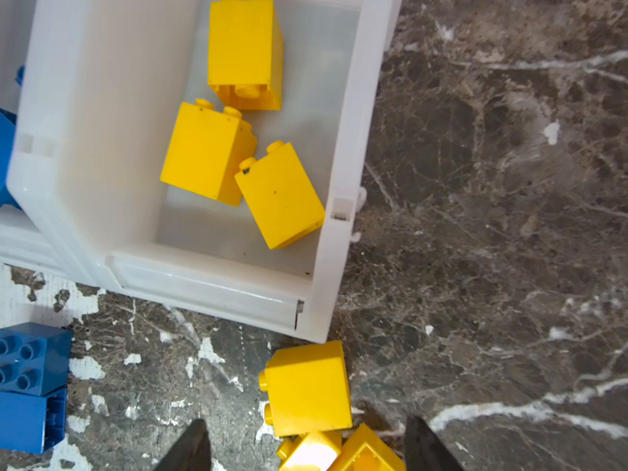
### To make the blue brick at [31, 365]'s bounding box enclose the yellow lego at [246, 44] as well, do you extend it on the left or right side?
right

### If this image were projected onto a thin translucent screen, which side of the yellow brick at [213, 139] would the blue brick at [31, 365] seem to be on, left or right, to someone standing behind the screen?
right

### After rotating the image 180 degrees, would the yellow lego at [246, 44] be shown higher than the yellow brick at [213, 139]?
no

